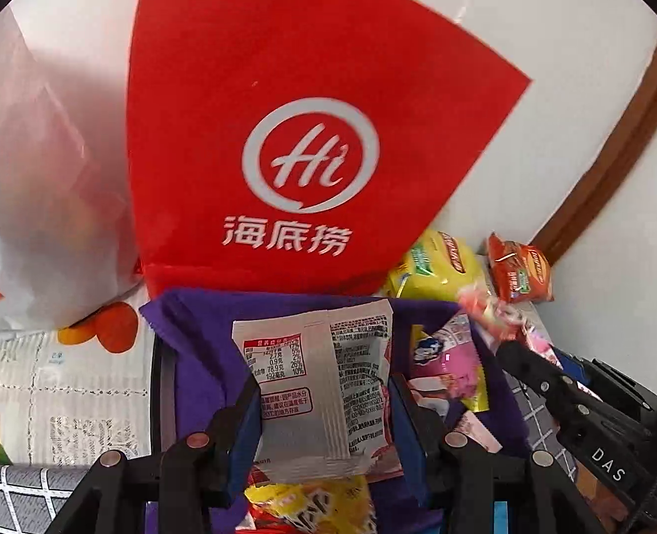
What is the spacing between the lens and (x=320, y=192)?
0.660 feet

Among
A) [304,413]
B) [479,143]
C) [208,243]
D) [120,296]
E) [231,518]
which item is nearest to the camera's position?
[304,413]

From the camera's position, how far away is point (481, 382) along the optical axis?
0.249 m

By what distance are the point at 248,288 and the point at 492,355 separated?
0.885ft

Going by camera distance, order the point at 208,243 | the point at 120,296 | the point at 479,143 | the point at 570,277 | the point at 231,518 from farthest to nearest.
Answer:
1. the point at 570,277
2. the point at 120,296
3. the point at 208,243
4. the point at 479,143
5. the point at 231,518

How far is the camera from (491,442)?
228 millimetres

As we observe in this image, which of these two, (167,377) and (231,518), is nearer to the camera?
(231,518)

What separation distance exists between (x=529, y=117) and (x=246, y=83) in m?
0.403

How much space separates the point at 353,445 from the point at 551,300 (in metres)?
0.605

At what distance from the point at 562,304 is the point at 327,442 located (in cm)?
66.3

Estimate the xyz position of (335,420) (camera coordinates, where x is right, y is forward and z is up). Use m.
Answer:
(0.003, 0.101, -0.055)

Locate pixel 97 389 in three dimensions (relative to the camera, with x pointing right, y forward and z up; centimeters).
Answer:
(-18.1, 17.2, -8.9)

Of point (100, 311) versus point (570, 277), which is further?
point (570, 277)

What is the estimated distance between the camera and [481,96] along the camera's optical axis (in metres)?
0.155

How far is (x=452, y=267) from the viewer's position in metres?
0.364

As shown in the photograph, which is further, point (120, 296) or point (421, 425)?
point (120, 296)

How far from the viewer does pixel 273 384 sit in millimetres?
102

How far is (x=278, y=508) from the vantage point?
0.128 meters

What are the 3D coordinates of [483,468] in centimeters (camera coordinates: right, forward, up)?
(4.0, 5.7, -4.9)

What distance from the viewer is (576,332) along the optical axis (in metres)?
0.479

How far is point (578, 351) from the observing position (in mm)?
464

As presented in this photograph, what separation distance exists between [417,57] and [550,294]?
555 mm

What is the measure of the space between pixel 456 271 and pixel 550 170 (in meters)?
0.300
